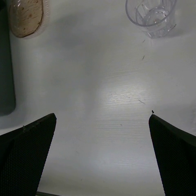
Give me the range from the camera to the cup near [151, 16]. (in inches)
The depth is 13.2 inches.
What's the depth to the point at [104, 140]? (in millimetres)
393 millimetres from the camera.
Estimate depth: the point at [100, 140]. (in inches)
Looks like 15.7 inches.
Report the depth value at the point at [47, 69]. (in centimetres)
Close to 47.4 centimetres.
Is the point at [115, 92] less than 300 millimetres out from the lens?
no
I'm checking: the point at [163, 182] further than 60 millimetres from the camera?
yes
